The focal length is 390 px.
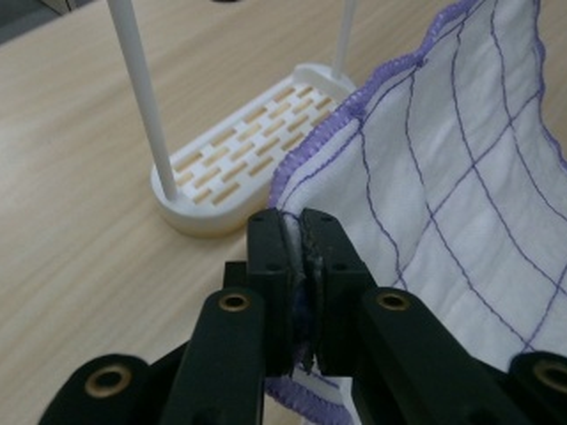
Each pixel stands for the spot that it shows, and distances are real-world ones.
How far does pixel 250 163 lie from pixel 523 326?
0.604 feet

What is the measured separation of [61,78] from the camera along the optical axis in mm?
307

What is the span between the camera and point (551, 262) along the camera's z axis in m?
0.24

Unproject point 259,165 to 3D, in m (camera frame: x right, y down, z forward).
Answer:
(-0.016, -0.031, 0.254)

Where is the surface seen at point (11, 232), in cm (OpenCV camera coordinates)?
(-17.0, 1.3, 22.8)

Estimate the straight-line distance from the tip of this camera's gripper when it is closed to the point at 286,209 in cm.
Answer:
2.0

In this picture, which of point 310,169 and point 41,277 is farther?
point 41,277

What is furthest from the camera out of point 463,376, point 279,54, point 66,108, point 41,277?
point 279,54

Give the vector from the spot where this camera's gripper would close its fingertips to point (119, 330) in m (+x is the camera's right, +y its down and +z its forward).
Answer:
(-0.091, 0.056, 0.088)

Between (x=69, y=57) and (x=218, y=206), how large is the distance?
223mm

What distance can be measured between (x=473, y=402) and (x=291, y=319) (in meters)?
0.04

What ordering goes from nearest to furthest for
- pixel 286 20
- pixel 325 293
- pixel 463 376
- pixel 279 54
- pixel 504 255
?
pixel 463 376
pixel 325 293
pixel 504 255
pixel 279 54
pixel 286 20

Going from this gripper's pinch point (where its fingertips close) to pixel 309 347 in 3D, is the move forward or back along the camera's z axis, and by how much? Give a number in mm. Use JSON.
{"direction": "back", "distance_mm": 25}

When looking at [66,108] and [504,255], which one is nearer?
[504,255]

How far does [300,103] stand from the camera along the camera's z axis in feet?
0.95

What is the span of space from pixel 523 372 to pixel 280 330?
42 mm

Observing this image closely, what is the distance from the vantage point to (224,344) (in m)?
0.06

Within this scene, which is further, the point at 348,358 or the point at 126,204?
the point at 126,204

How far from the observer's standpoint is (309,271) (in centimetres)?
8.9

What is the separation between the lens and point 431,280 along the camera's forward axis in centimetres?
22.3

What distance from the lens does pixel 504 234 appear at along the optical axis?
244 millimetres

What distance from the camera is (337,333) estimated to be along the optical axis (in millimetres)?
80

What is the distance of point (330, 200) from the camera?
0.511 feet

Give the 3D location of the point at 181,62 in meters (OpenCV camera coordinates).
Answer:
(-0.088, -0.129, 0.326)

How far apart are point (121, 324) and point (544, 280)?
24.4cm

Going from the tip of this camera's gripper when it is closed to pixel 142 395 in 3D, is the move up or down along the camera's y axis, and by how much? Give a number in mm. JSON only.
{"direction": "down", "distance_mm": 19}

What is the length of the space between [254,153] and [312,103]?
0.07 metres
